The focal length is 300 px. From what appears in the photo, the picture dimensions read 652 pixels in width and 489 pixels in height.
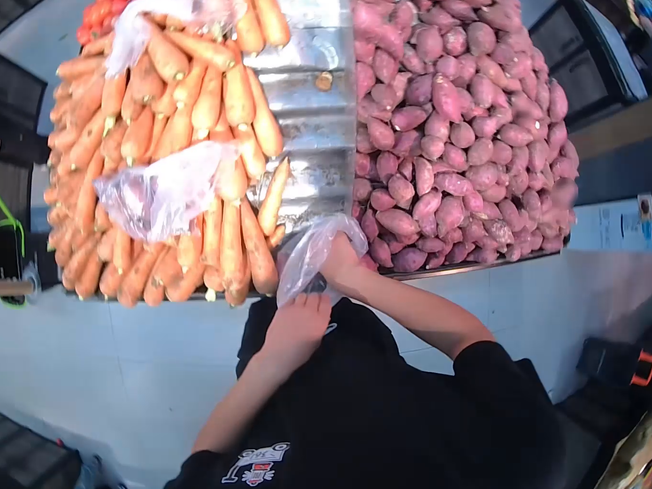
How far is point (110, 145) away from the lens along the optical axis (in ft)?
1.324

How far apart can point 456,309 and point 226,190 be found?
44.7 centimetres

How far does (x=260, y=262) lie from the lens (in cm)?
56.3

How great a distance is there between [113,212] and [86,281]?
295mm

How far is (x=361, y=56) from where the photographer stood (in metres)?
0.438

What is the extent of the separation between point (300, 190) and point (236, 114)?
21.6 centimetres

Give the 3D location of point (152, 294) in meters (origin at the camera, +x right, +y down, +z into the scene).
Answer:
(-0.363, 0.108, 0.542)

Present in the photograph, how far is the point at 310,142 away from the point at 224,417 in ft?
1.678

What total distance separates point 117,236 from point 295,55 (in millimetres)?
503

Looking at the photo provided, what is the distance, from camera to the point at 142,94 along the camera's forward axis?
1.152 feet

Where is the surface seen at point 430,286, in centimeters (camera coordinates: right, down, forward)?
(83.6, 32.7, 222.5)

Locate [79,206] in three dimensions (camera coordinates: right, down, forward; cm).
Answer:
(-48.9, -7.8, 43.7)

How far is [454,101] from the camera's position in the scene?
41.1 cm

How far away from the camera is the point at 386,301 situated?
500 millimetres

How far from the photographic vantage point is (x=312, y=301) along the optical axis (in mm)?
488

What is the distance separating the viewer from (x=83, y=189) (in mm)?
442

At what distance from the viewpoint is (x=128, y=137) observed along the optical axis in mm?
395

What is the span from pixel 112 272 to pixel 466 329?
711 millimetres
